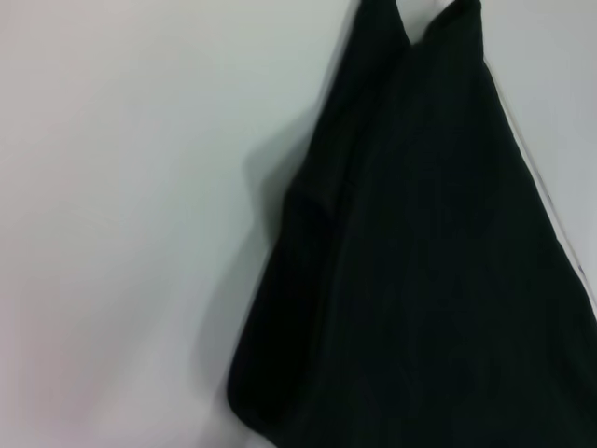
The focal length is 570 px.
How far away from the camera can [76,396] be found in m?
0.143

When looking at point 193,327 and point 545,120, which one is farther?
point 545,120

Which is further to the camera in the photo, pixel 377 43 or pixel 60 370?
pixel 377 43

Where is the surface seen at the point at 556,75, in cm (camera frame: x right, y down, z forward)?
(21.6, -12.5, 47.1)

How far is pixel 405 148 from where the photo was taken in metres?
0.259

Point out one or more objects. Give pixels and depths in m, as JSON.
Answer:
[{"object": "shirt", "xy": [429, 261], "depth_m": 0.276}]

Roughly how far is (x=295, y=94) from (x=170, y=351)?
0.346 feet

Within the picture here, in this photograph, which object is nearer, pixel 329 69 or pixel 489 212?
pixel 329 69

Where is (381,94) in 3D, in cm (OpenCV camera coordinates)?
(3.7, -5.5, 23.8)

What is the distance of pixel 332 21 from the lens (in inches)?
9.20

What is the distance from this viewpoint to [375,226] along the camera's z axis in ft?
0.791

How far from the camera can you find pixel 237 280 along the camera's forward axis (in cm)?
18.8

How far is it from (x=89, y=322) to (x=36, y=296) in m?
0.016

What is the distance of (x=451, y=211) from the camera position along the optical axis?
29.5 cm

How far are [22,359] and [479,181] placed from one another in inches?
10.23

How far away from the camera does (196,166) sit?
6.93 inches

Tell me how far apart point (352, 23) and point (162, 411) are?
0.173 meters

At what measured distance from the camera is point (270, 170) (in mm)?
202
